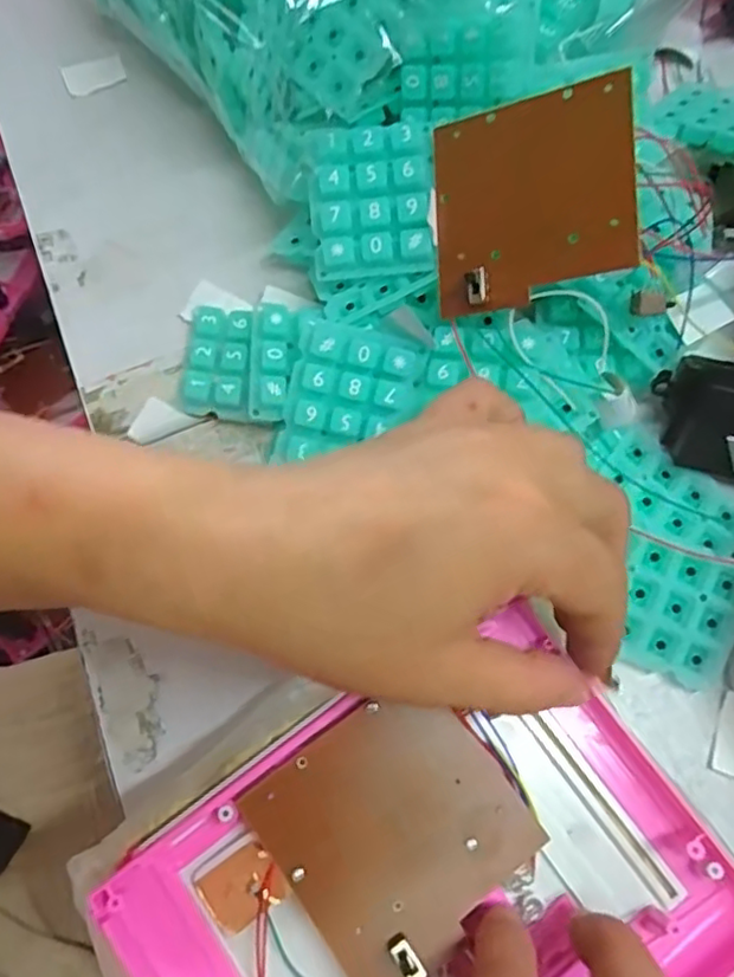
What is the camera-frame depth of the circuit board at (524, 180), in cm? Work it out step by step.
Edges: (629, 68), (443, 318)
Actual size parallel to the image plane ≈ 11.2 cm
Size in pixels = √((629 - 443)² + (318 - 68)²) = 312 px
Focal length ≈ 710 px
Depth = focal length × actual size / size in pixels = 710 × 11.2 / 312 = 25.5 cm
